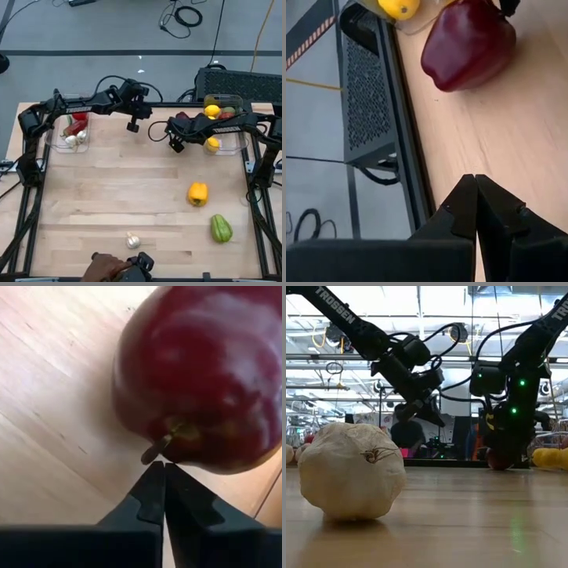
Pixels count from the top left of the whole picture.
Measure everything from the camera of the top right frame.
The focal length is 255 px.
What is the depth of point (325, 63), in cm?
210.3
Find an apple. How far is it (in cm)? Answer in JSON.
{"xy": [469, 43], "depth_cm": 20.0}
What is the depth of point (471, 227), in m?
0.062
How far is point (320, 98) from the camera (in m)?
2.033
